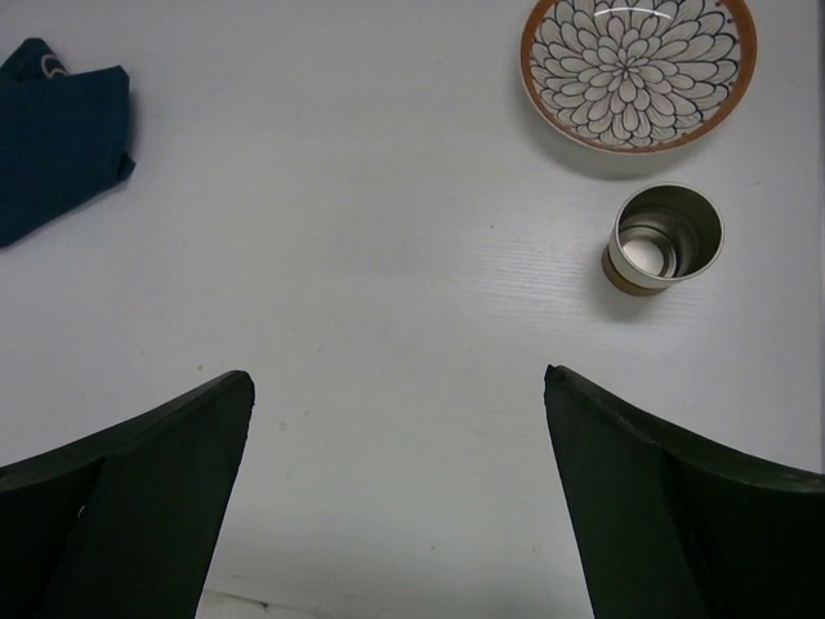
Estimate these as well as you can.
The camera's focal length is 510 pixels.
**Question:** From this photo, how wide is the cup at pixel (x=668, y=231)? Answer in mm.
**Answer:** 98 millimeters

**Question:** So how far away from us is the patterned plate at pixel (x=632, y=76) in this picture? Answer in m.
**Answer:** 0.481 meters

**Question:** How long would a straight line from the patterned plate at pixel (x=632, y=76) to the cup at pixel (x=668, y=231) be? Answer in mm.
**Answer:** 160 millimeters

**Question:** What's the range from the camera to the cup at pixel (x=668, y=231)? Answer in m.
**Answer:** 0.441 meters

